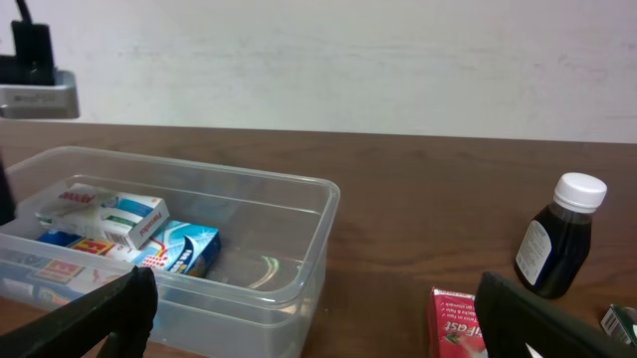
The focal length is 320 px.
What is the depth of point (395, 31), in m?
0.500
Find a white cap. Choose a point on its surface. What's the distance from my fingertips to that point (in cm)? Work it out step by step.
Where the fingertips would meet: at (314, 296), depth ≈ 9.5 cm
White cap: at (580, 189), depth ≈ 24.4 cm
Forward = object depth - fingertip depth = 24.4 - 9.5 = 14.9 cm
Right of the fingertips ≈ 20.3 cm
Down from the fingertips ≈ -2.6 cm
Straight-line distance = √(forward² + right² + down²) = √(14.9² + 20.3² + (-2.6)²) = 25.3 cm
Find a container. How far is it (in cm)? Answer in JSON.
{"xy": [235, 313], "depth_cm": 19.1}
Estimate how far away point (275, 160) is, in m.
0.514
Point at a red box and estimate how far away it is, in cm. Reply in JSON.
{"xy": [456, 342], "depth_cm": 22.1}
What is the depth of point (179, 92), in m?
0.599
